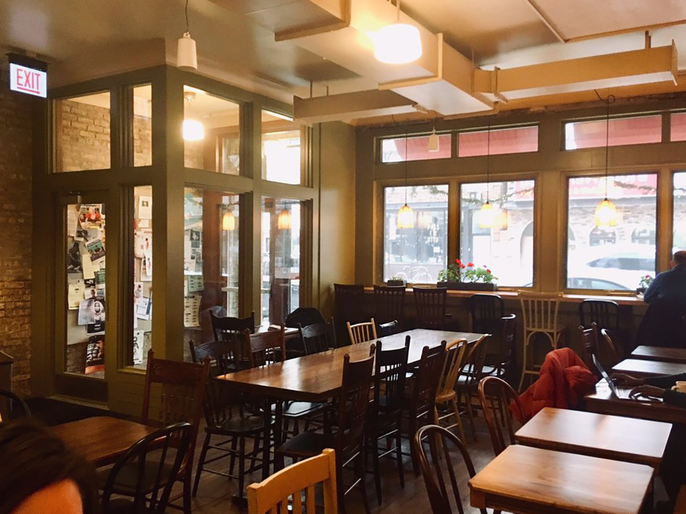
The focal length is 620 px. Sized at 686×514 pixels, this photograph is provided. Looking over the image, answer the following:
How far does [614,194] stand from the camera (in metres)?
6.87

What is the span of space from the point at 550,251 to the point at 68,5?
5.38m

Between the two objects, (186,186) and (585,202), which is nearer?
(186,186)

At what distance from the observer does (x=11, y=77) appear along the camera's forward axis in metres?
5.15

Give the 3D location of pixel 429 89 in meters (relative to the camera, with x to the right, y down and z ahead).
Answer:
(0.72, -1.39, 5.12)

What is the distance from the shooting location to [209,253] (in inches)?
237

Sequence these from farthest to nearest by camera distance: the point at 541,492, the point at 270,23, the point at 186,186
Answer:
the point at 186,186 > the point at 270,23 > the point at 541,492

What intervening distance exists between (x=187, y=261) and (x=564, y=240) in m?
4.19

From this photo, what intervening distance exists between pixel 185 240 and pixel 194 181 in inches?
21.8

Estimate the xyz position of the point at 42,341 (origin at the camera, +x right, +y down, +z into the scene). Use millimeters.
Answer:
(-2958, 839, 6102)

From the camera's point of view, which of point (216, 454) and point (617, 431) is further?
point (216, 454)

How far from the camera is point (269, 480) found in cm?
166

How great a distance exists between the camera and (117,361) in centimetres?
558

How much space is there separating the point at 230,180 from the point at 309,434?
306 cm

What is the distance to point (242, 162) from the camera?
6.27 m

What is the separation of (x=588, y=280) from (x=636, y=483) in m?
5.30

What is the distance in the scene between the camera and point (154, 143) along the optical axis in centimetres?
534

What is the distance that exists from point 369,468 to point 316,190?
3.76 meters

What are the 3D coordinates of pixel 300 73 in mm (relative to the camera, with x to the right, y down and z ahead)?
(-421, -1805, 6090)

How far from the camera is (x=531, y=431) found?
2581 mm

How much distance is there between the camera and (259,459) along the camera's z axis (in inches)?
155

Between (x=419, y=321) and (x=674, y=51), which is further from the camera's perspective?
(x=419, y=321)

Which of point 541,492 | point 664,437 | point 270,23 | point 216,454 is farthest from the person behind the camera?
point 216,454
